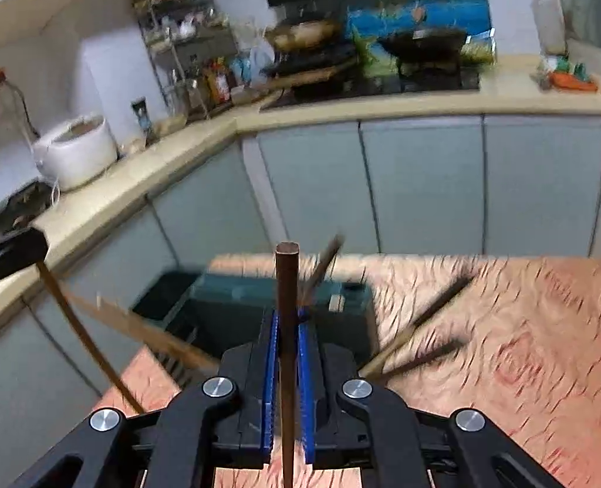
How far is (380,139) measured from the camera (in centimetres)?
100.8

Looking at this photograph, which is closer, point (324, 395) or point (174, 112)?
point (324, 395)

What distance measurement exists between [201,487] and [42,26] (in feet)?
5.30

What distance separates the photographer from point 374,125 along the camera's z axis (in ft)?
3.25

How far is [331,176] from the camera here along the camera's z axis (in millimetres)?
1157

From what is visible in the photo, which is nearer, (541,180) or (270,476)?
(270,476)

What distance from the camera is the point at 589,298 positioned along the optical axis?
351 millimetres

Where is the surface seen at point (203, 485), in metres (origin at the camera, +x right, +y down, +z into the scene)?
(-0.018, 0.047, 0.056)

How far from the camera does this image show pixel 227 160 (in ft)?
3.88

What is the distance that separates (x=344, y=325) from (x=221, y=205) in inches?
38.42

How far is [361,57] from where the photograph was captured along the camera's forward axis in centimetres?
137.9

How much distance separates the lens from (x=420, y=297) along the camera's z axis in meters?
0.45

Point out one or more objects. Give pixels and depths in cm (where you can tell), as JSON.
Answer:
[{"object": "rose-patterned orange cloth", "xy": [526, 345], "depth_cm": 34.0}, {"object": "dark brown chopstick", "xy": [286, 386]}, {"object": "dark green utensil holder", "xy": [338, 309], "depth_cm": 24.7}]

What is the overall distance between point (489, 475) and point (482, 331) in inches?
14.81

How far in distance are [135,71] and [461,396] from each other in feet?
4.79

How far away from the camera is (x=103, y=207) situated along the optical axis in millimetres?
773

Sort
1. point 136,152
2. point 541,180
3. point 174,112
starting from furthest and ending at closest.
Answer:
point 174,112 > point 136,152 > point 541,180

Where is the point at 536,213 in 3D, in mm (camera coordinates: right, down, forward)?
(706, -84, 914)
